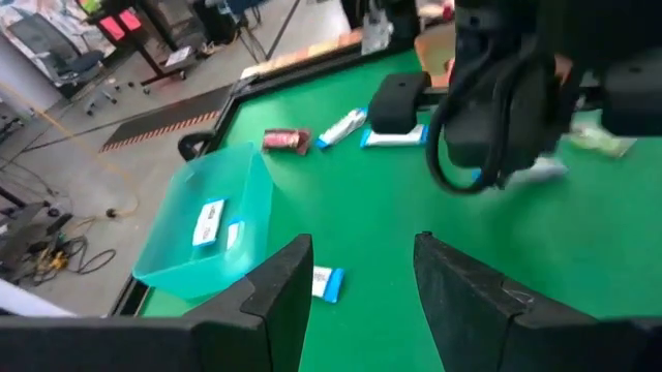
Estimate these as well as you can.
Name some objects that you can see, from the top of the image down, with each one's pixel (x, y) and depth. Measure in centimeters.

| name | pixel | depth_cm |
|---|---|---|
| black office chair | [63, 62] | 432.9 |
| black floor mat | [192, 111] | 314.4 |
| blue and white packet | [356, 118] | 49.1 |
| red snack packet | [298, 141] | 48.7 |
| blue and white packet | [206, 229] | 43.5 |
| teal plastic bin | [169, 261] | 39.4 |
| blue and white packet | [327, 282] | 32.1 |

